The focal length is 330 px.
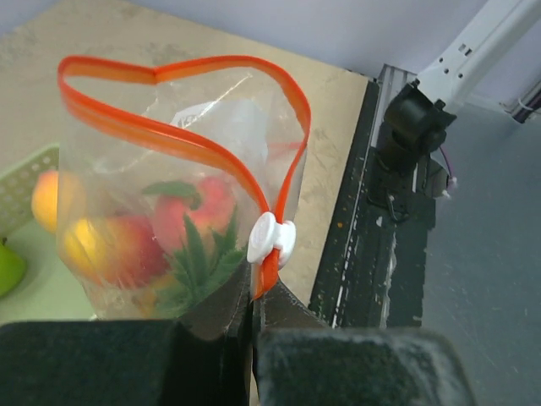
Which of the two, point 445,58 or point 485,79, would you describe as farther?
point 485,79

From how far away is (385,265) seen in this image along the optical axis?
460 millimetres

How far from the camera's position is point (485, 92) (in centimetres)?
69.6

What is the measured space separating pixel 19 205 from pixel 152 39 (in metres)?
0.455

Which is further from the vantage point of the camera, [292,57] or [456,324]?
[292,57]

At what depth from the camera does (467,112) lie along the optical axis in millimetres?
678

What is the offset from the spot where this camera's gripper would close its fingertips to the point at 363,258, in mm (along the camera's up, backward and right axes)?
(-49, -316, 133)

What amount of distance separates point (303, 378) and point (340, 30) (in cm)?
78.4

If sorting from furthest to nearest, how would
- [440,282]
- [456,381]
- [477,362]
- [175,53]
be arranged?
[175,53], [440,282], [477,362], [456,381]

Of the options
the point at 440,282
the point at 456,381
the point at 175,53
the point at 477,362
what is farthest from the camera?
the point at 175,53

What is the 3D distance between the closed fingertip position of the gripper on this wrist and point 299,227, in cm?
33.5

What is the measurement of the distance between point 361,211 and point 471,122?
35.5 centimetres

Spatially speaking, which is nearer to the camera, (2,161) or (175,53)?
(2,161)

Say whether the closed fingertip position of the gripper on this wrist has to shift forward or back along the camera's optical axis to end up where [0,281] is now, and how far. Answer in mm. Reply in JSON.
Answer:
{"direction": "forward", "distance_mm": 193}

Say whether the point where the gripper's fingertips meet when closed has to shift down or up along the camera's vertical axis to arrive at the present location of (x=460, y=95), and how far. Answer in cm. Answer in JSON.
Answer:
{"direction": "up", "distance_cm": 16.7}

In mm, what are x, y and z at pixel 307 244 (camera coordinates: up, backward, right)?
(-54, -468, 46)

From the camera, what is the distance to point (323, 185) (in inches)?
20.92

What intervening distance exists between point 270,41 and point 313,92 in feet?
0.676

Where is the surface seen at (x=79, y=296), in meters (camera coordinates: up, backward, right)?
(-0.106, -0.382, -0.230)

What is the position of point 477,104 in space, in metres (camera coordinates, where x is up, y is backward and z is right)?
(0.217, -0.696, 0.433)

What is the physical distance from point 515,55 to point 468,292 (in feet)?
1.589

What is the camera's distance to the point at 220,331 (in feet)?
0.225

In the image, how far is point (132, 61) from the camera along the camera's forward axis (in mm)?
638

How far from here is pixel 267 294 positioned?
9.6 cm

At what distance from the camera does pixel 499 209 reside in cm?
54.2

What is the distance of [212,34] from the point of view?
2.380 ft

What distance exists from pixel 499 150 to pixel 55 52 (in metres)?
0.872
